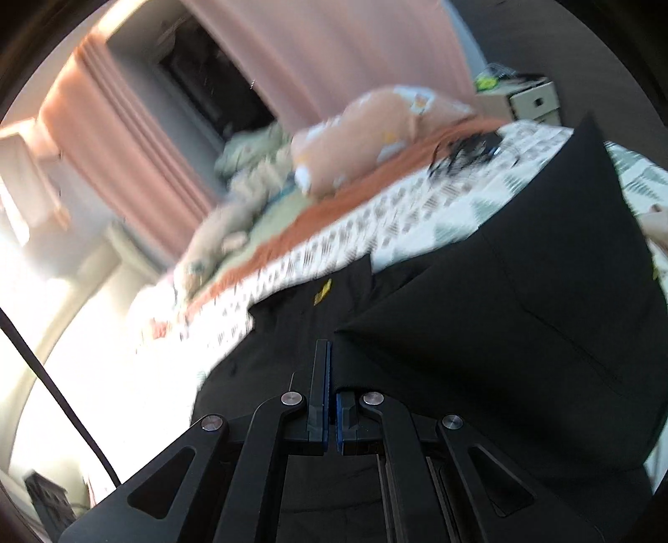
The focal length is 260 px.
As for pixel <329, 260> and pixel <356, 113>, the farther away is pixel <356, 113>.
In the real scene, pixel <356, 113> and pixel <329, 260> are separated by 50.2 cm, point to point.
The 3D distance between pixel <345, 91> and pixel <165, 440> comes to 135.7 cm.
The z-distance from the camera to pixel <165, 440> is 32.4 cm.
